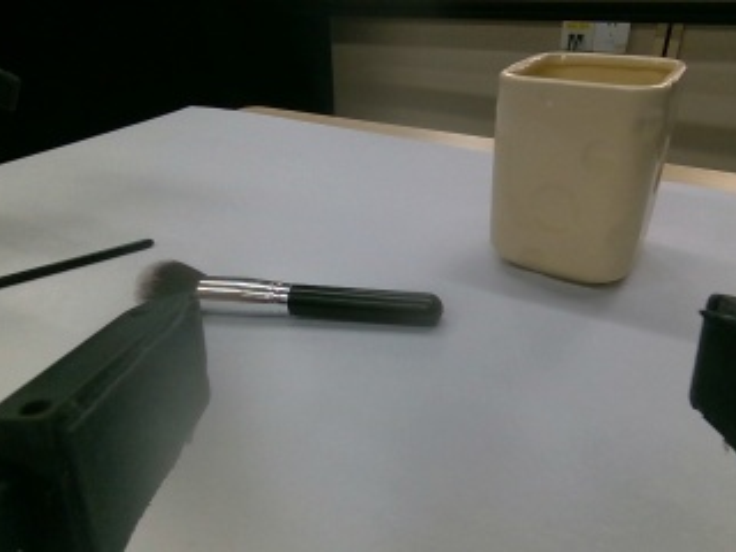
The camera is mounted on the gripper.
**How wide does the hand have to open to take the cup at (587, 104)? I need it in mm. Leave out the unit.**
81

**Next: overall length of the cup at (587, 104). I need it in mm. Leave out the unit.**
132

